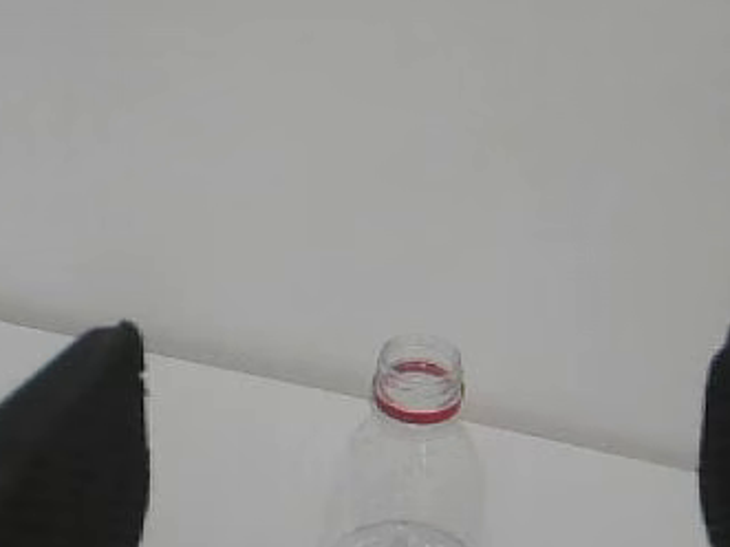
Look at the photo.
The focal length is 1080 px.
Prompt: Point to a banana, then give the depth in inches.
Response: I don't see any banana in this image.

